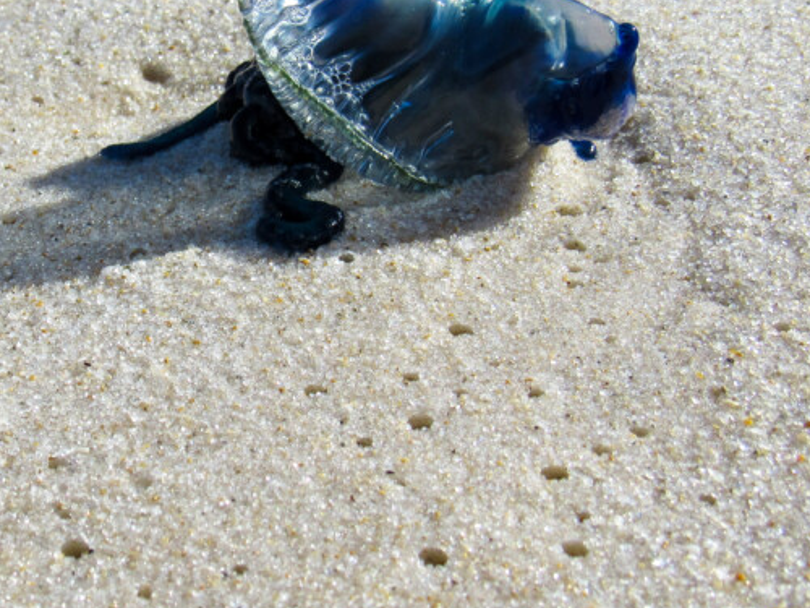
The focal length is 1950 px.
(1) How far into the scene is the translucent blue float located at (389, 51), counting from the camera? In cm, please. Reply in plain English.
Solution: The z-distance from the camera to the translucent blue float located at (389, 51) is 21.0 cm.
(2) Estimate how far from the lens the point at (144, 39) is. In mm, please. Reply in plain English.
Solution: Seen from the camera, the point at (144, 39) lies at a depth of 246 mm.
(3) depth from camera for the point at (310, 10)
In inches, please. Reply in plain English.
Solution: Along the camera's viewing axis, the point at (310, 10) is 8.2 in out.
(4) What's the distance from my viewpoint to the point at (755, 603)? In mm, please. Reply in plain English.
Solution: In camera coordinates, the point at (755, 603) has a depth of 175 mm.
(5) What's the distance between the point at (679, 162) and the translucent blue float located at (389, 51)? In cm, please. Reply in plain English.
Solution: The estimated distance from the translucent blue float located at (389, 51) to the point at (679, 162) is 3.7 cm.
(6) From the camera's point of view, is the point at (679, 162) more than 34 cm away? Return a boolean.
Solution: false
